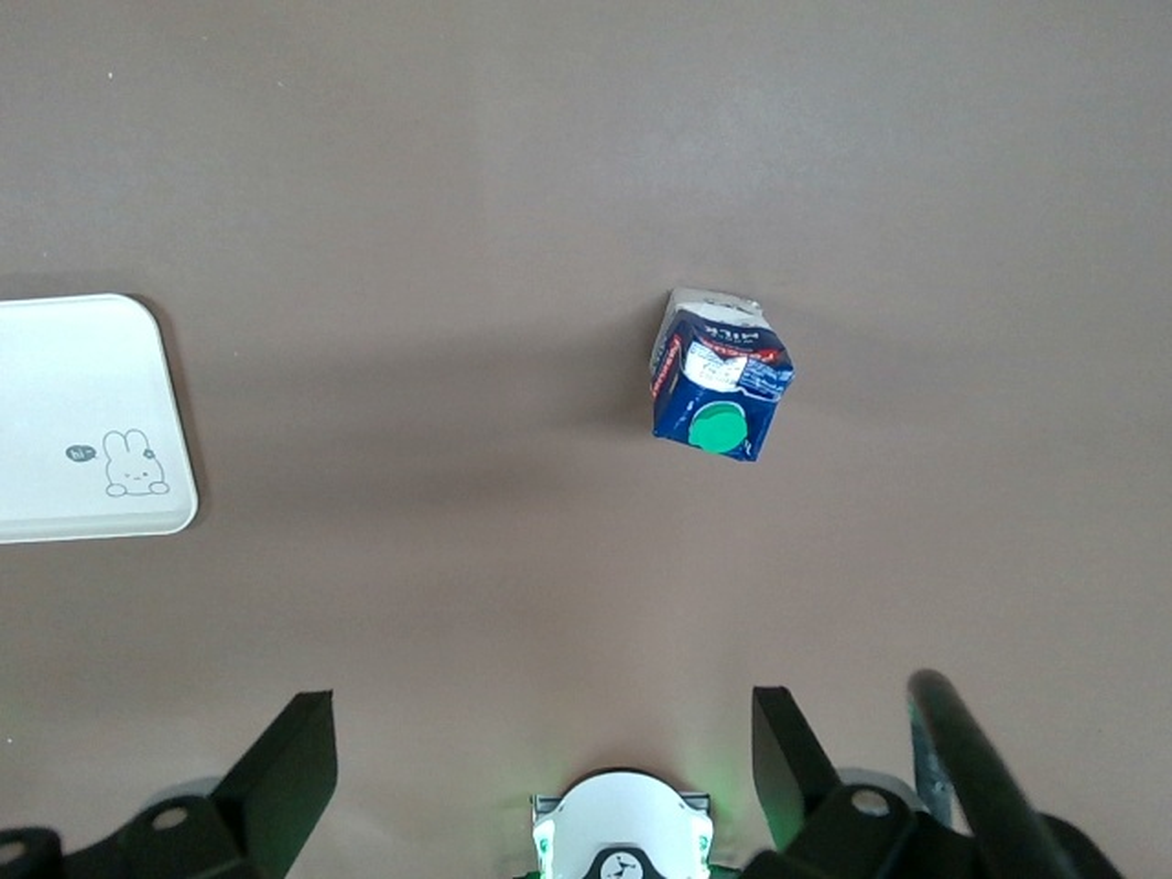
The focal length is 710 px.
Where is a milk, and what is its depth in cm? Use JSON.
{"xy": [720, 381], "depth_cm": 40.9}
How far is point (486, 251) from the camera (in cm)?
58.7
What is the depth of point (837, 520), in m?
0.647
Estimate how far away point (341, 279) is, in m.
0.596
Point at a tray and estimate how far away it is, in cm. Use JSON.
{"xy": [81, 423], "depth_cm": 63.3}
